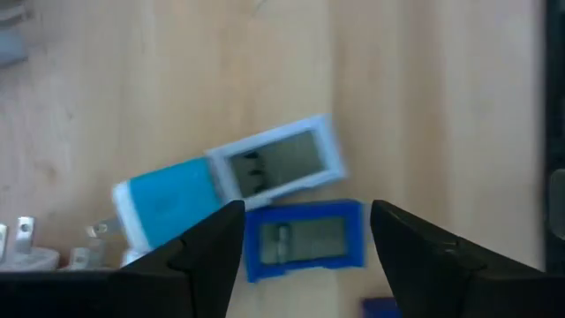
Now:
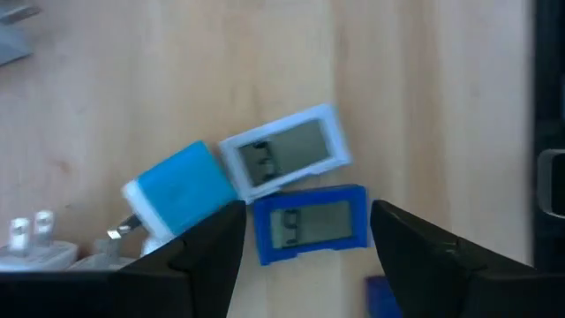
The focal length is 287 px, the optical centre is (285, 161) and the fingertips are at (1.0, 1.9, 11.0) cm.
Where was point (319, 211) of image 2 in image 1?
[312, 226]
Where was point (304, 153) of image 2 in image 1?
[296, 165]
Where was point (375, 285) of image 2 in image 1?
[372, 309]
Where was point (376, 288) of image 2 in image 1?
[373, 312]
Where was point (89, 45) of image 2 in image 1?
[84, 49]
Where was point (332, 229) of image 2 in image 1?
[325, 246]
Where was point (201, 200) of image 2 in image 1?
[185, 211]
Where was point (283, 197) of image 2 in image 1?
[274, 210]
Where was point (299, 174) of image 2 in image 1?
[291, 187]
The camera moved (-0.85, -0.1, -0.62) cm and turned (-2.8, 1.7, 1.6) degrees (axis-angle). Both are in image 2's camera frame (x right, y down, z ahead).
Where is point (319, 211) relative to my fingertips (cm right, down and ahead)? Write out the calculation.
Match in image 1: (312, 226)
Lens distortion: small
With the camera's turn undone = (312, 226) rotated by (2.8, -1.7, -1.6) degrees = (305, 211)
Shift in x = 305 − 319 = -14 px
Pixels from centre = 305 − 285 = 20 px
Depth = (focal length × move right − pixels from centre × move ahead) / shift = (287 × (-0.85) − 20 × (-0.62)) / (-14) = (-243.95 − (-12.4)) / (-14) = -231.55 / (-14) = 16.5 cm
Right of the camera = (x − centre x) × depth / focal length = (319 − 285) × 16.5 / 287 = 2.0 cm
Down from the camera = (y − centre y) × depth / focal length = (211 − 161) × 16.5 / 287 = 2.9 cm
Offset = (right, down, depth) − fingertips = (2.0, 2.9, 16.5) − (1.0, 1.9, 11.0) = (1.0, 1.0, 5.5) cm
Between the fingers? no
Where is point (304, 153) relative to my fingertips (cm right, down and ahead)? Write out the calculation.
Match in image 1: (296, 165)
Lens distortion: small
With the camera's turn undone = (296, 165) rotated by (2.8, -1.7, -1.6) degrees = (287, 151)
Shift in x = 287 − 304 = -17 px
Pixels from centre = 287 − 285 = 2 px
Depth = (focal length × move right − pixels from centre × move ahead) / shift = (287 × (-0.85) − 2 × (-0.62)) / (-17) = (-243.95 − (-1.24)) / (-17) = -242.71 / (-17) = 14.3 cm
Right of the camera = (x − centre x) × depth / focal length = (304 − 285) × 14.3 / 287 = 0.9 cm
Down from the camera = (y − centre y) × depth / focal length = (153 − 161) × 14.3 / 287 = -0.4 cm
Offset = (right, down, depth) − fingertips = (0.9, -0.4, 14.3) − (1.0, 1.9, 11.0) = (-0.1, -2.3, 3.3) cm
Between the fingers? no
